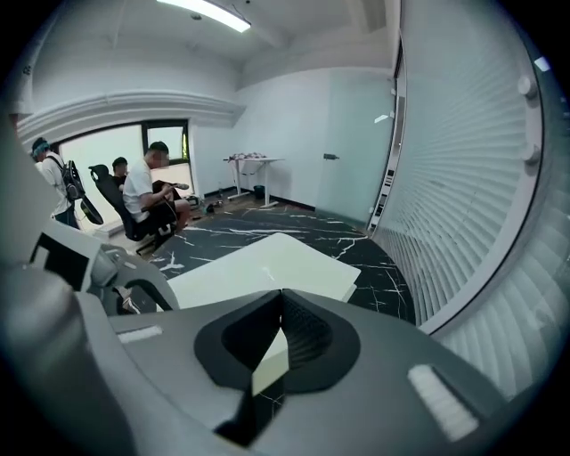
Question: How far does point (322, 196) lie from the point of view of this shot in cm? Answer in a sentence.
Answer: The distance from the camera to point (322, 196) is 202 centimeters.

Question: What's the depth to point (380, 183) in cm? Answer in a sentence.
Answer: In camera coordinates, point (380, 183) has a depth of 155 centimeters.

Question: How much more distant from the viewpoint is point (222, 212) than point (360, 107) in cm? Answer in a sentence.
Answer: The extra depth of point (222, 212) over point (360, 107) is 88 centimeters.

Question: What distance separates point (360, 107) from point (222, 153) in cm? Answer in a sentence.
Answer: Point (360, 107) and point (222, 153) are 276 centimeters apart.

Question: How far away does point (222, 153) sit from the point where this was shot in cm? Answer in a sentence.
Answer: The photo places point (222, 153) at a depth of 270 centimeters.

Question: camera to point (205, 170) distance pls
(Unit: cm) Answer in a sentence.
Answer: The depth of point (205, 170) is 255 centimeters.

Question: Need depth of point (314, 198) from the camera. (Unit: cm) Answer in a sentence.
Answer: Seen from the camera, point (314, 198) lies at a depth of 225 centimeters.

